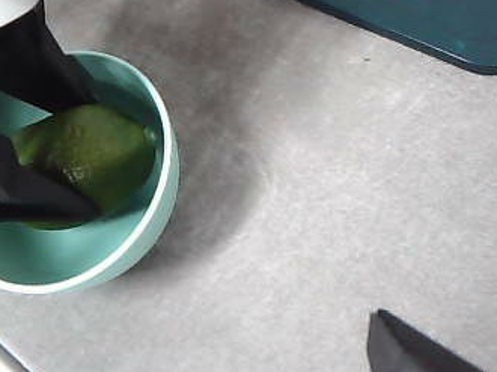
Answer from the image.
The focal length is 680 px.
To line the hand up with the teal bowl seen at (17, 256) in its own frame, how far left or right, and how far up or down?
left by 78 millimeters, down by 85 millimeters

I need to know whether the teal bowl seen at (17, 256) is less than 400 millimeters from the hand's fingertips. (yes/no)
yes

